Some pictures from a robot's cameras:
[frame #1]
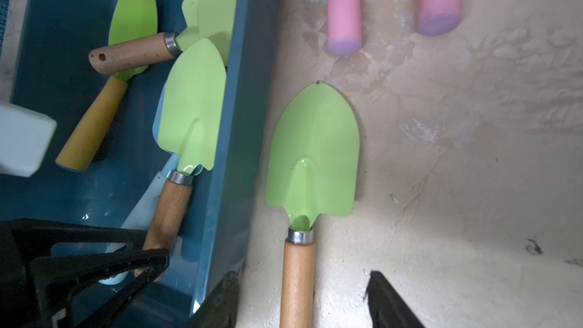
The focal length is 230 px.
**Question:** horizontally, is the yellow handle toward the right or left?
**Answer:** Left

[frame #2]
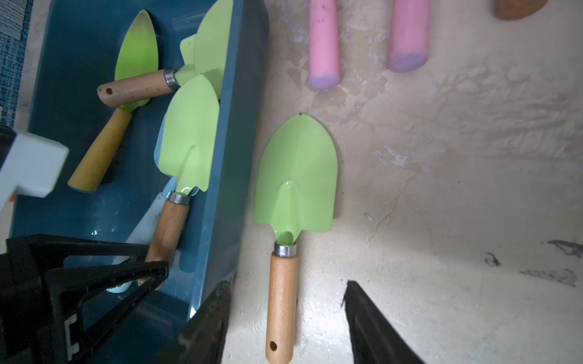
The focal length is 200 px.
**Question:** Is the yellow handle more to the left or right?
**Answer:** Left

